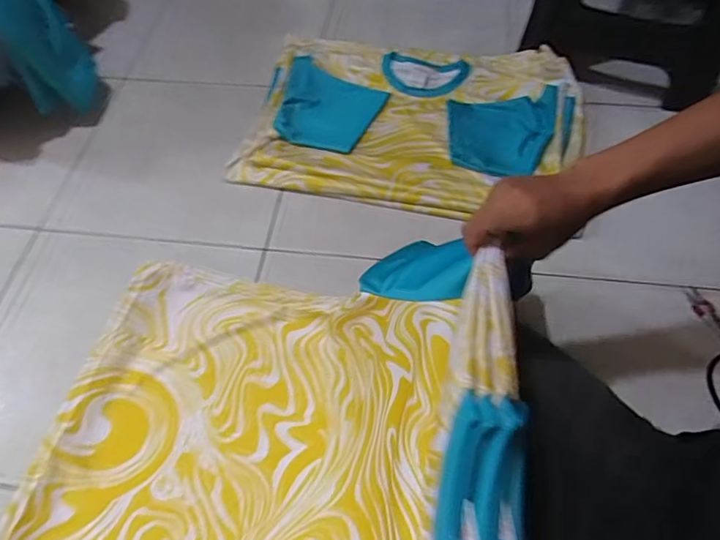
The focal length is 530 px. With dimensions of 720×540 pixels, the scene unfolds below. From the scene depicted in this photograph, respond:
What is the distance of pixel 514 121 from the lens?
0.921m

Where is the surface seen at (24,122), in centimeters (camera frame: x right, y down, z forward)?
(-62.2, -27.3, 97.7)

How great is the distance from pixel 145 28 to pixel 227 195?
0.556 m

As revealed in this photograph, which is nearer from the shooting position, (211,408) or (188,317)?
(211,408)

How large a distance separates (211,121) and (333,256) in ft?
1.186

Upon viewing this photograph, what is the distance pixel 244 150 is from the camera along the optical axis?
0.910m

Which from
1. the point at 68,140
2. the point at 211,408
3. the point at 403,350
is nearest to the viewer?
the point at 403,350

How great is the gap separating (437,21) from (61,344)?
40.77 inches

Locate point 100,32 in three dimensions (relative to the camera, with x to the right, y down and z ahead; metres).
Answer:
(-0.566, -0.518, 1.150)

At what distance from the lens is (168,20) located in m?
1.218

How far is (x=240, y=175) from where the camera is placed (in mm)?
923

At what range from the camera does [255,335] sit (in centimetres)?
76.1

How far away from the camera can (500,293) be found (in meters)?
0.441

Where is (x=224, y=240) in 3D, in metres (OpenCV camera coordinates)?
(-0.232, -0.051, 0.899)

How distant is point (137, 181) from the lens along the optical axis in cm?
94.9

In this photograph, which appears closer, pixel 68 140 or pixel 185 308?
pixel 185 308

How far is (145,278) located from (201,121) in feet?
1.123

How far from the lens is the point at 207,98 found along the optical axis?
39.86 inches

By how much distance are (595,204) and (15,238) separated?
2.856 ft

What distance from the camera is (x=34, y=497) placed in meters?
0.650

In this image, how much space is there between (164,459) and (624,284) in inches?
27.08

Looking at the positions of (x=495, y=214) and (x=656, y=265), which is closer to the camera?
(x=495, y=214)

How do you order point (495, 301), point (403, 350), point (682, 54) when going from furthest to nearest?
point (682, 54) → point (403, 350) → point (495, 301)
